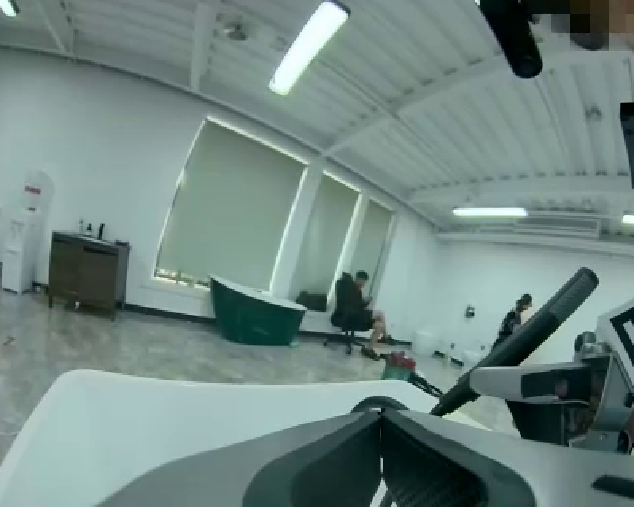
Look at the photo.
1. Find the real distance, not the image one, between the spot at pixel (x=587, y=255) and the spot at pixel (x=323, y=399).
4.51 m
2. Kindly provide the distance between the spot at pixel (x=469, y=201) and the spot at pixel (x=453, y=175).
0.57 m
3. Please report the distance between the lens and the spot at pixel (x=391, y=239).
4.62 m
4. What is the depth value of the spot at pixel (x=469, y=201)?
3.51 m
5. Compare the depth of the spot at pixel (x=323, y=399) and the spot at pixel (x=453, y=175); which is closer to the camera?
the spot at pixel (x=323, y=399)
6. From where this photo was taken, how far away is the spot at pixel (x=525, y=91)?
1.49 m
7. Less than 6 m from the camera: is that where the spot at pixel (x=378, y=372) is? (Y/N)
Y
